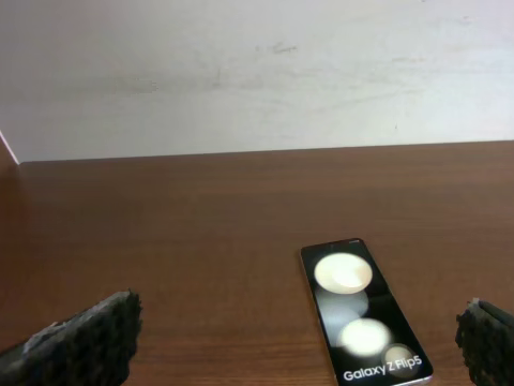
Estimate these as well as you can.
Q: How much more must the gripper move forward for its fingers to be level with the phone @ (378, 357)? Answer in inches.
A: 4.3 in
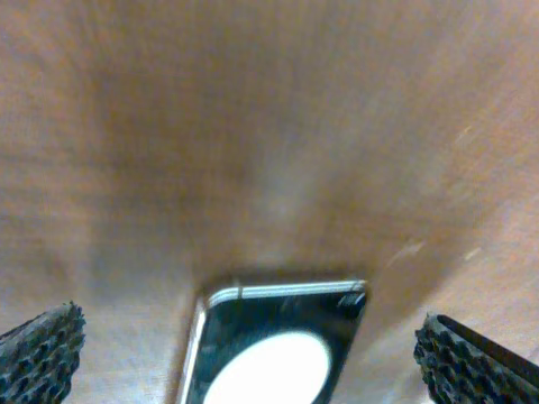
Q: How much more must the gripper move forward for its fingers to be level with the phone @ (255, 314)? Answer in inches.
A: 0.9 in
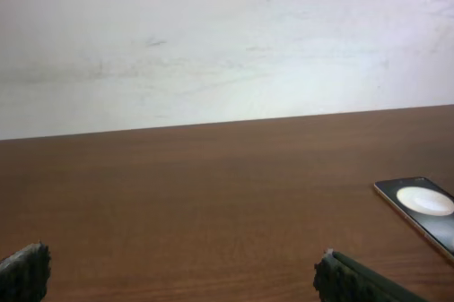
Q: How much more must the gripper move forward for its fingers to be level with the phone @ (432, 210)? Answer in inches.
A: 8.0 in
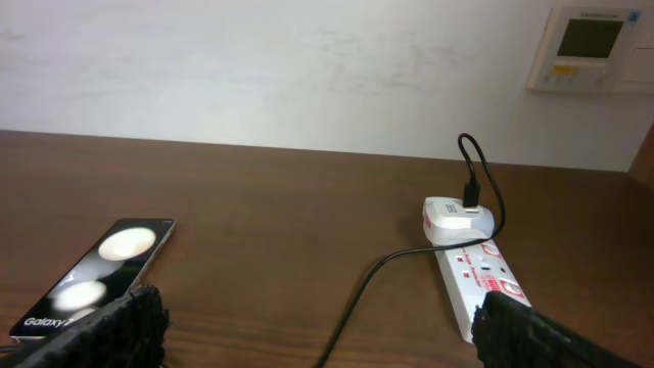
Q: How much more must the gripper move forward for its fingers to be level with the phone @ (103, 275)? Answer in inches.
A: 7.1 in
